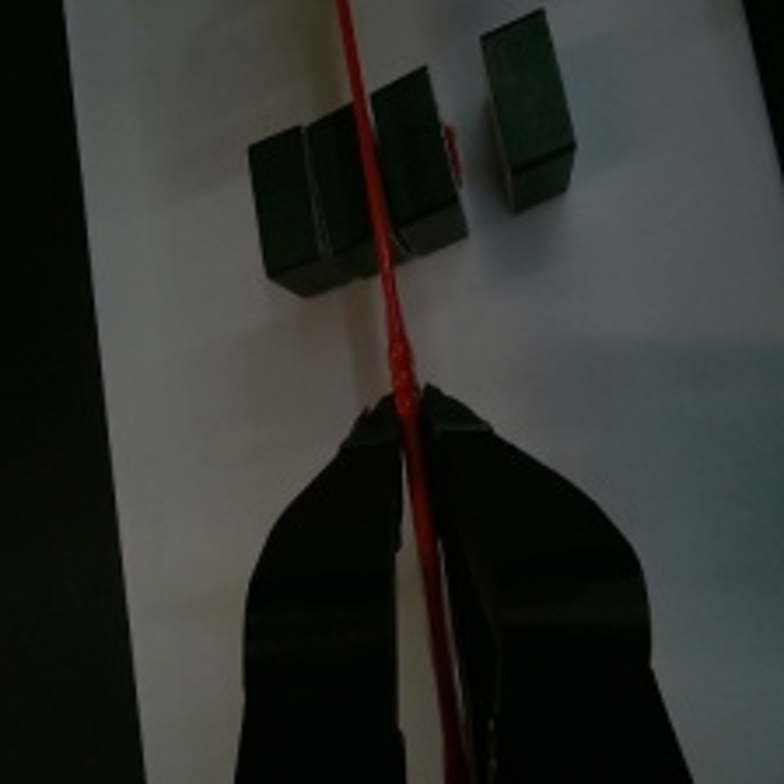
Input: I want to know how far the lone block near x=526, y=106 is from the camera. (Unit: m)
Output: 0.175 m.
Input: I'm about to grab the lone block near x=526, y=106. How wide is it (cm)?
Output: 2.4 cm.
